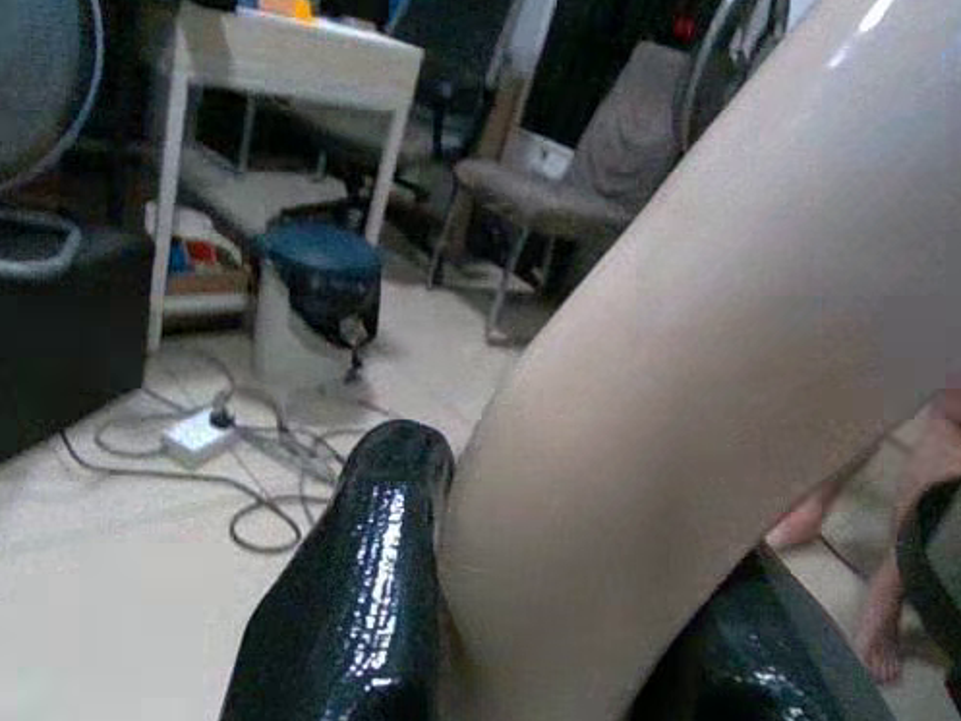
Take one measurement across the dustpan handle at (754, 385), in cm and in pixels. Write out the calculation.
Real span ≈ 2.5 cm
Endpoints: (604, 259), (845, 461)
Span in pixels = √((845 - 604)² + (461 - 259)²) = 314 px
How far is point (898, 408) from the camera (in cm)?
6.0
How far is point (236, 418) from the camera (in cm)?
129.4
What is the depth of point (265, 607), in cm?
6.3
